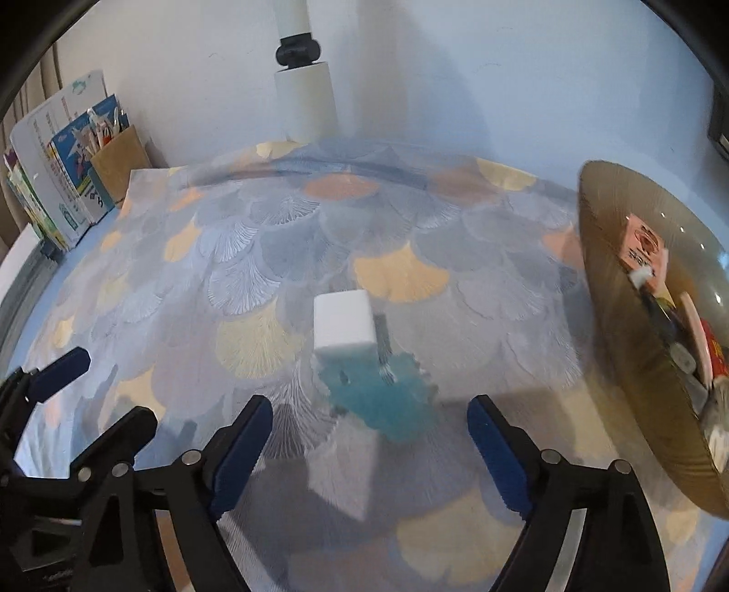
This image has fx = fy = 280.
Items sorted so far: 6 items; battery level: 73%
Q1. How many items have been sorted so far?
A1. 6 items have been sorted so far.

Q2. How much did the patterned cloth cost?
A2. Can't tell from the photo.

Q3. the depth at the fan-patterned cloth at pixel 255,255 (mm)?
A3. 169 mm

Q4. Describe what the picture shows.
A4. Black gripper fingers reach over a cloth with a scallop pattern, where a white block and a teal object lie, with a brown container of small items on the right and books on the left.

Q5. Please report the distance between the lens and the white cube-shaped plug charger at pixel 344,324. Measure in mm.
A5. 117 mm

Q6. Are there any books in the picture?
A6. Yes, there are books standing at the left side.

Q7. Check: point 281,335 nearer than 70 mm to camera? Yes or no?
A7. No

